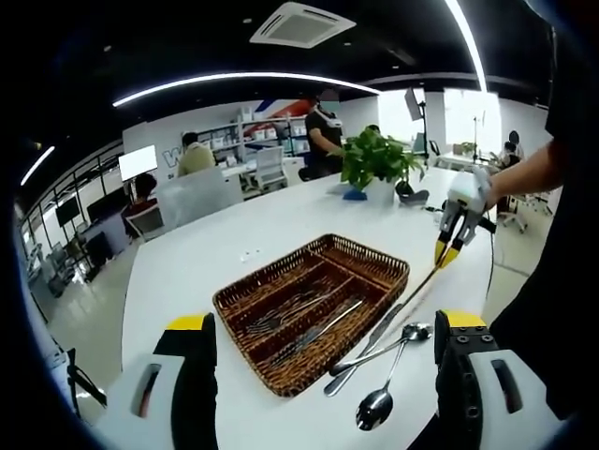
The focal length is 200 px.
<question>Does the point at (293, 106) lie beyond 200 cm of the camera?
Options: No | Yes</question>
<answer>Yes</answer>
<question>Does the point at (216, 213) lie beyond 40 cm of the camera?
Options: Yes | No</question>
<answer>Yes</answer>
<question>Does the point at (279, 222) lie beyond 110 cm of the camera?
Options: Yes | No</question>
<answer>No</answer>
